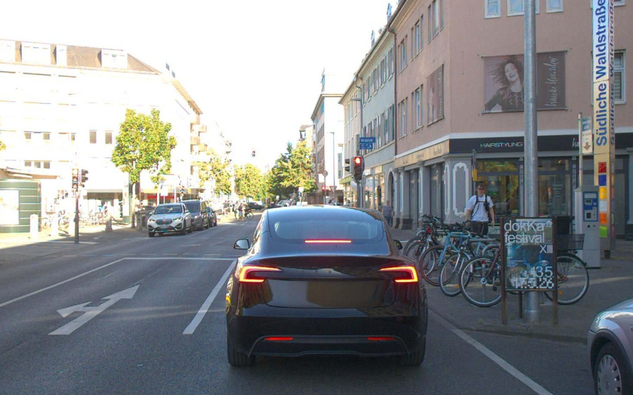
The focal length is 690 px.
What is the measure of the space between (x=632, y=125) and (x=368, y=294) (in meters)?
23.1

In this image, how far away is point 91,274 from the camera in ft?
49.3

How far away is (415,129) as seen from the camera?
34858 mm

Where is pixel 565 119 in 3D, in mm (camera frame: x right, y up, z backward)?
(9327, 2776, -26183)

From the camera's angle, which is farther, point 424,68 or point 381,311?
point 424,68

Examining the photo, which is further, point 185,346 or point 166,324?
point 166,324

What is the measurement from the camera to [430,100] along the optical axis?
3077cm

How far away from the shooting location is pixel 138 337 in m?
7.89

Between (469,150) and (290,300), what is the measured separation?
22564 millimetres

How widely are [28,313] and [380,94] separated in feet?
124

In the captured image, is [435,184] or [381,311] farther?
[435,184]

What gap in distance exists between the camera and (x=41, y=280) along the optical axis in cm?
1452

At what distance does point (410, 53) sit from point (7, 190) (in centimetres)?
2196

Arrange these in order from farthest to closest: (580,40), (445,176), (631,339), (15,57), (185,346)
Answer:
(15,57) > (445,176) > (580,40) > (185,346) > (631,339)

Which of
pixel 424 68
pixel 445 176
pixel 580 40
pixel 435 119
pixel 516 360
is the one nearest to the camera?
pixel 516 360

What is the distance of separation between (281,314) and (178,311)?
4.35 m

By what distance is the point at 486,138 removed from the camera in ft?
88.7

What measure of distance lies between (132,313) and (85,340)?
193 cm

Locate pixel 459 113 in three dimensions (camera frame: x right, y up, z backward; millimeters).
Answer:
(5630, 3178, -27486)

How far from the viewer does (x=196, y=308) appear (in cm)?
993

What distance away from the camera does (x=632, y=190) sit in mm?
25572

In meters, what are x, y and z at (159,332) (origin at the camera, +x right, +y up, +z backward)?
(-1.85, -1.52, -8.16)

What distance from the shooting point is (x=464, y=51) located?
27.4 meters
